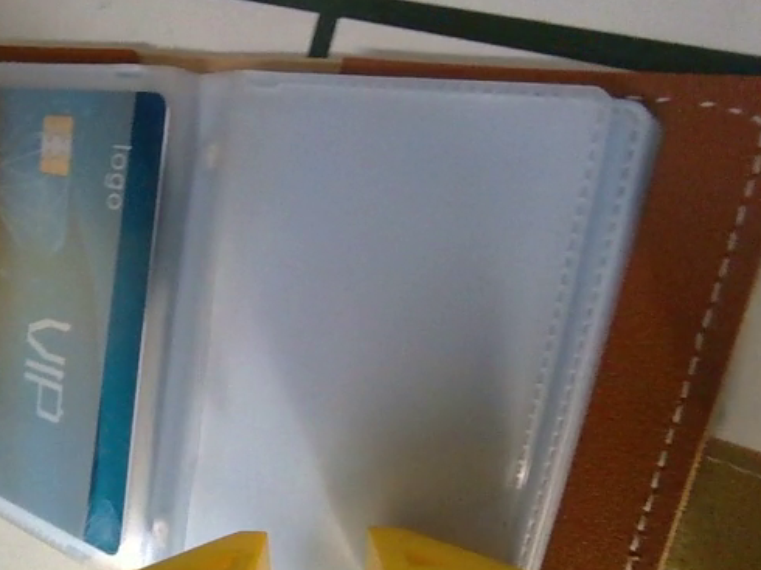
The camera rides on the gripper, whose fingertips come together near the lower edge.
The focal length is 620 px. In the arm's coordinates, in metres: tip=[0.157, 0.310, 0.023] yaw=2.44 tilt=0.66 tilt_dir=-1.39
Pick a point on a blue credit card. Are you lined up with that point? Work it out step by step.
Blue credit card: at (66, 162)
Spot straight below the gripper: (324, 555)
Error right in the picture ≈ -0.053 m
Error up in the picture ≈ 0.067 m
Picture right, in the arm's axes = (cos(yaw), sin(yaw)) = (cos(2.44), sin(2.44)) = (-0.764, 0.645)
Picture up, in the arm's axes = (-sin(yaw), cos(yaw)) = (-0.645, -0.764)
Move = error right · picture right + error up · picture up = -0.053 · (-0.764, 0.645) + 0.067 · (-0.645, -0.764) = (-0.003, -0.085) m
New position = tip + move = (0.157, 0.310) + (-0.003, -0.085) = (0.154, 0.225) m
Length of the move = √((-0.003)² + (-0.085)²) = 0.085 m
Lined up (within 0.02 m)? 0.085 ≥ 0.02, so no
